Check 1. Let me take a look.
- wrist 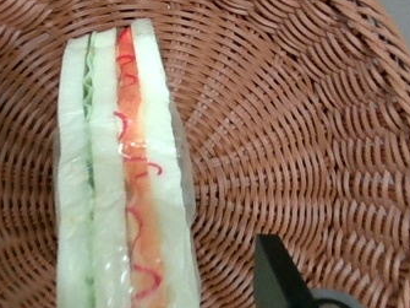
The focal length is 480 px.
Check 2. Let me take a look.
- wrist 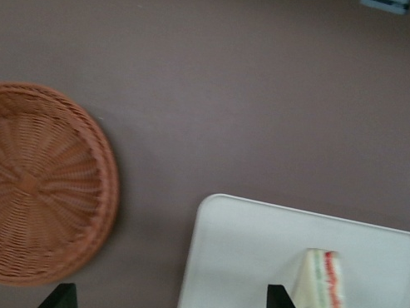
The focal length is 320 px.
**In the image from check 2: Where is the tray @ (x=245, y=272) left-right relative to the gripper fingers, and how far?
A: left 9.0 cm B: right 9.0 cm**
B

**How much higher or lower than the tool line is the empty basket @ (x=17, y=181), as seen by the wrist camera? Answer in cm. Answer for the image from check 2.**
up 0.2 cm

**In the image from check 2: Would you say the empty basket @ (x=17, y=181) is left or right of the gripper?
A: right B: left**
B

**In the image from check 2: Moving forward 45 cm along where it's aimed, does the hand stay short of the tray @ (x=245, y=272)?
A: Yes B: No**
B

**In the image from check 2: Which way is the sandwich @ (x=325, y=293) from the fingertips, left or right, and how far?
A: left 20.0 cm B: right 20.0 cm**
B

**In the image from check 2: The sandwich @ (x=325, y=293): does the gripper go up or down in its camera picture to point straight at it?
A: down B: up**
A

